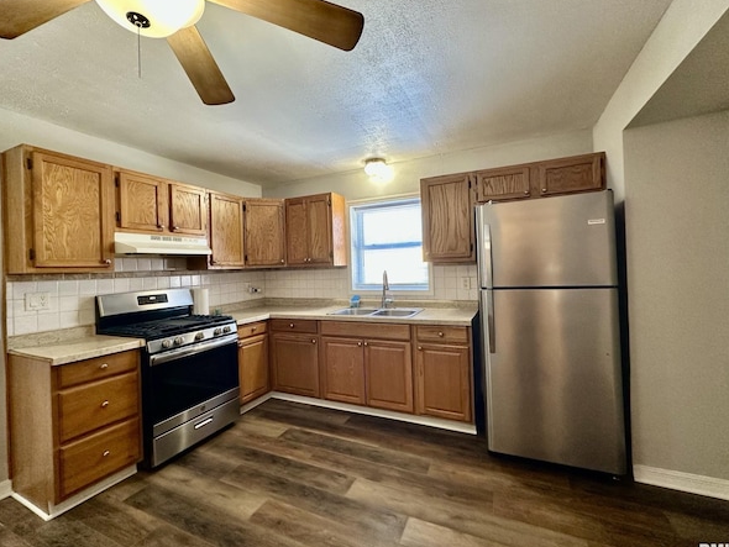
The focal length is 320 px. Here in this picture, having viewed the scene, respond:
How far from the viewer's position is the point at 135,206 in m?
2.53

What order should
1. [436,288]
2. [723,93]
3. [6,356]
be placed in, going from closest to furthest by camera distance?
1. [723,93]
2. [6,356]
3. [436,288]

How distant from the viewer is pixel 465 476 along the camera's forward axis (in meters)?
2.12

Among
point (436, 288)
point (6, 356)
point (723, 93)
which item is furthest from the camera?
point (436, 288)

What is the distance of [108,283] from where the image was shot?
260 centimetres

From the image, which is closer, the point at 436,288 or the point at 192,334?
the point at 192,334

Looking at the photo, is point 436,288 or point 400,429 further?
point 436,288

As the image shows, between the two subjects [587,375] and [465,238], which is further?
[465,238]

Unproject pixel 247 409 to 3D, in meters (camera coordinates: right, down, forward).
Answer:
(-1.14, 1.32, 3.18)

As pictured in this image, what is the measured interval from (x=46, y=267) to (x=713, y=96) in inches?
153

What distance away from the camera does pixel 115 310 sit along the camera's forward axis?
8.35 feet

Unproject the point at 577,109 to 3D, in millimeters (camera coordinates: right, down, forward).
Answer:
(1562, -1207, 2350)

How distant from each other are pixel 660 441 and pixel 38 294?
4.09 meters

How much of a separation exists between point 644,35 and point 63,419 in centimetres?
369

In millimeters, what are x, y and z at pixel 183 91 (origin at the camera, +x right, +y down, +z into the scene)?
(-1107, -1112, 1958)

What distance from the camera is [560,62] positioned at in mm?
1775

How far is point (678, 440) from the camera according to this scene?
6.31ft

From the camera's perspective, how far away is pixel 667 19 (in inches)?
55.3

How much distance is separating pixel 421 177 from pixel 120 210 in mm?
2677

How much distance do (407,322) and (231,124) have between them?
6.93ft

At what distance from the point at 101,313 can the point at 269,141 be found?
74.4 inches

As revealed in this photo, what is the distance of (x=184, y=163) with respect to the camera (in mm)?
3290

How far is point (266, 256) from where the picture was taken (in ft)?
11.9
